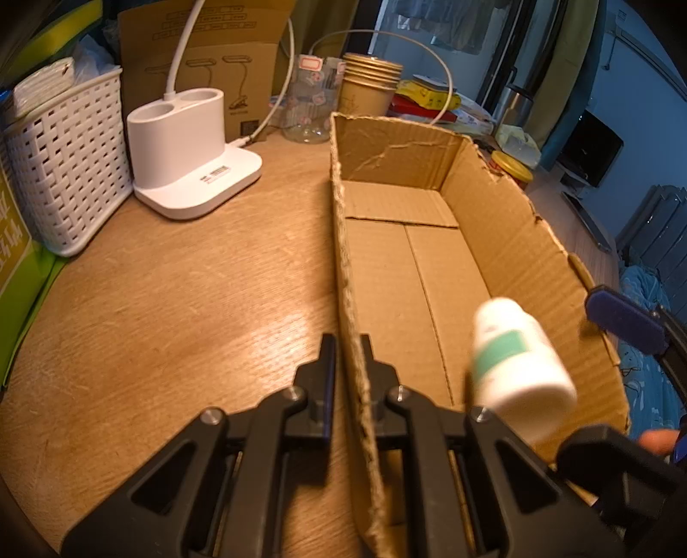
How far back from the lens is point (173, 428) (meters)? 0.088 m.
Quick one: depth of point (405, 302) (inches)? 6.2 in or so.
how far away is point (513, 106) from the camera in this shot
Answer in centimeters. Looks like 44.4 cm.
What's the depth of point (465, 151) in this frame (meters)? That's 0.199 m.
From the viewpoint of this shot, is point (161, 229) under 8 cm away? Nope.
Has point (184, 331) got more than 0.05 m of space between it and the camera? Yep.
